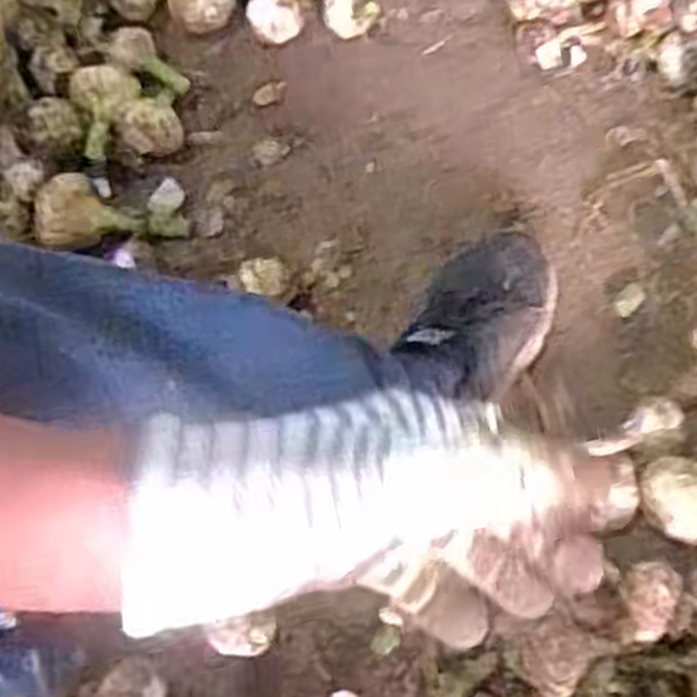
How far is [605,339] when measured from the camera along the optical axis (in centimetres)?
78.2

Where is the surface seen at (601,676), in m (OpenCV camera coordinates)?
(0.168, 0.214, 0.655)

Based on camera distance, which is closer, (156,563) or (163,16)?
(156,563)

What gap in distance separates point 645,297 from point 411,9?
0.379 metres

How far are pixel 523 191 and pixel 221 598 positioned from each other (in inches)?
23.44

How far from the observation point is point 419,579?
0.367 m

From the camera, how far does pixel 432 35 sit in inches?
36.53

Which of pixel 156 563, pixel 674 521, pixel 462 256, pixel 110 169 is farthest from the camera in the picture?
pixel 110 169

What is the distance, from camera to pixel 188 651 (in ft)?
2.395

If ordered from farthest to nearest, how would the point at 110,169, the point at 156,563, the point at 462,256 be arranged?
the point at 110,169 → the point at 462,256 → the point at 156,563

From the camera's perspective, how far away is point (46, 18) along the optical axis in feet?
3.036

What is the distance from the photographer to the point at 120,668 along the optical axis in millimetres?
699

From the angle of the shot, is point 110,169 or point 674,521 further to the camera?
point 110,169

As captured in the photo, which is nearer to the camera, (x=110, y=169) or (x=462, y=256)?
(x=462, y=256)

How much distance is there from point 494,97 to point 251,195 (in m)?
0.238

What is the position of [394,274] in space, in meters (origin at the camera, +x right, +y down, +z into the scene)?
(0.041, -0.064, 0.834)

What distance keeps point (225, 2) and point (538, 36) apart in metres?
0.294

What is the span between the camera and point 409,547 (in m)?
0.365

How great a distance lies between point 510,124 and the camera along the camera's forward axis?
874 millimetres

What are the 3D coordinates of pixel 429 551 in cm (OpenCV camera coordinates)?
(3.1, 7.3, 36.6)

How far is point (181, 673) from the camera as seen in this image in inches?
28.67

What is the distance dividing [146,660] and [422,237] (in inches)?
14.99

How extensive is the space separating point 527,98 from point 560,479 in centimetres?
67.1
